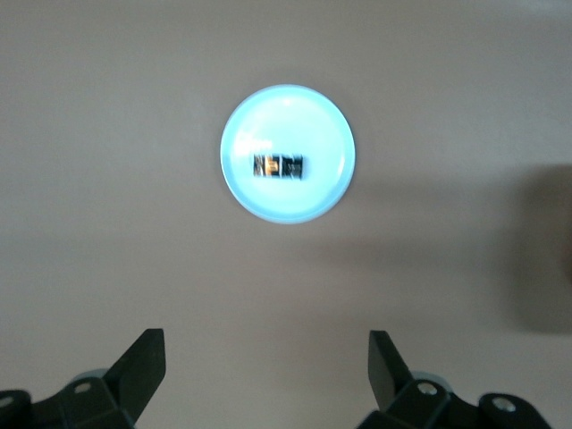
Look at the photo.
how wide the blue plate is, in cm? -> 18.5 centimetres
